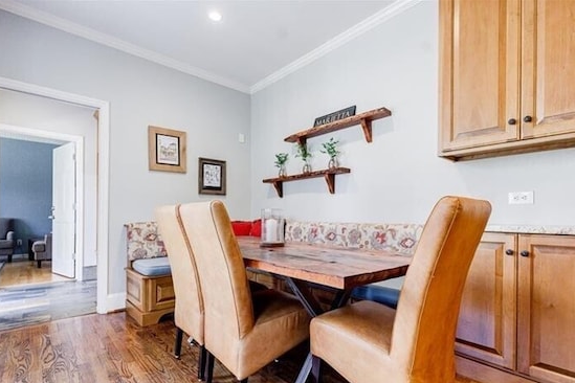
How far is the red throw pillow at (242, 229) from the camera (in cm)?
362.1
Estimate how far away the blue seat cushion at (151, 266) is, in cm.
270.2
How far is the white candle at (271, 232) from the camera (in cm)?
208.8
